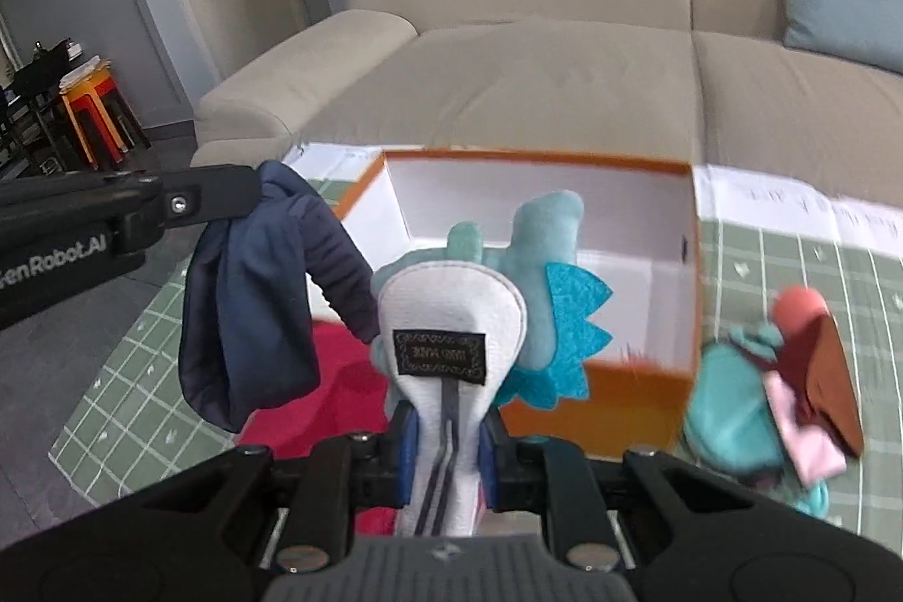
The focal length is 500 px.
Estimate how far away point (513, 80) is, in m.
0.818
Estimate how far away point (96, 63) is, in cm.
201.7
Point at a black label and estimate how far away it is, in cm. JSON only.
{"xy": [450, 335], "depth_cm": 13.0}
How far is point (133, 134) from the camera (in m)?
2.345
